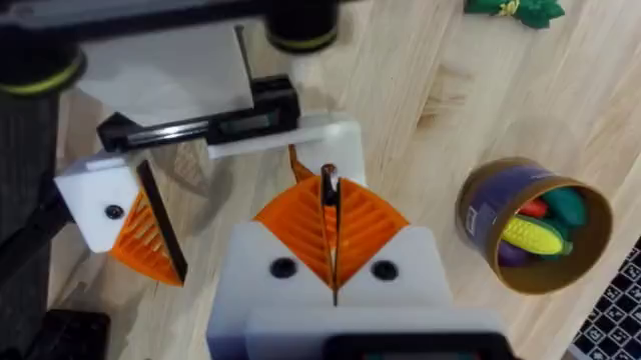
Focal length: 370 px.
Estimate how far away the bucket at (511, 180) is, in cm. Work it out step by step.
Actual size ≈ 13.6 cm
Opposite edges: (504, 283), (553, 173)
Size in the image = sqrt((553 - 504)^2 + (283 - 173)^2) = 120 px
Depth = focal length * actual size / size in the image = 370 * 13.6 / 120 = 41.9 cm
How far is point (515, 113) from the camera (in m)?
0.436
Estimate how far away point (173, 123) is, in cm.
18.5
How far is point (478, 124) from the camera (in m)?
0.433
